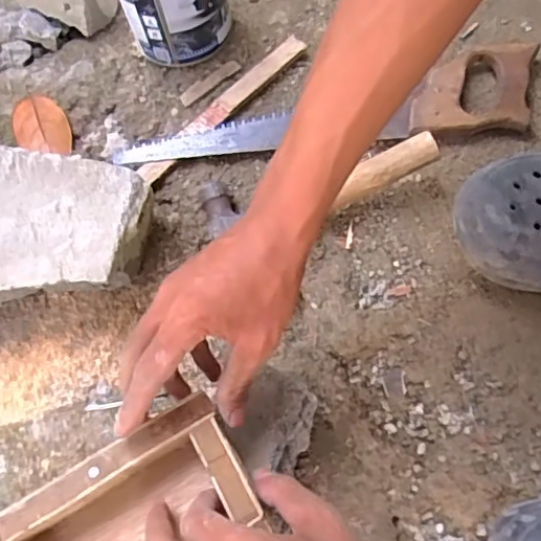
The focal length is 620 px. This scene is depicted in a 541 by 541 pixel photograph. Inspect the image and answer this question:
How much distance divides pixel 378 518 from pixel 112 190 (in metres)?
0.330

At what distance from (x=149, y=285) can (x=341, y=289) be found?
0.173 meters

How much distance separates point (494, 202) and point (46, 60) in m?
0.494

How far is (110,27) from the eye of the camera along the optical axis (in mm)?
688

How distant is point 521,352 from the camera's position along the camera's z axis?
0.532m

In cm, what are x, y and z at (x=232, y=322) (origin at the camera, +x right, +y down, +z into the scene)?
(-2.2, 2.7, 36.3)

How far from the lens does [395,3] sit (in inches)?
12.10

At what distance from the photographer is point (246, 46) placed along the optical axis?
65.7cm

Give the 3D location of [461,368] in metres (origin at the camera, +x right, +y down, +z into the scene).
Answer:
(0.160, 0.078, 0.535)

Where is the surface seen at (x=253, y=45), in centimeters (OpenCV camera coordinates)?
(-1.9, -24.9, 65.8)

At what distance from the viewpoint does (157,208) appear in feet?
1.994

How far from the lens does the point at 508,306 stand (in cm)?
54.4

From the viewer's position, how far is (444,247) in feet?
1.856

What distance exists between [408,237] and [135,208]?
0.248 meters

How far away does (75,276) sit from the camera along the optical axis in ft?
1.622

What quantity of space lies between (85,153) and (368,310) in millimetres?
325

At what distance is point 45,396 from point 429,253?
35.4cm

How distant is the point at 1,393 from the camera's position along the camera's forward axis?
0.538 meters
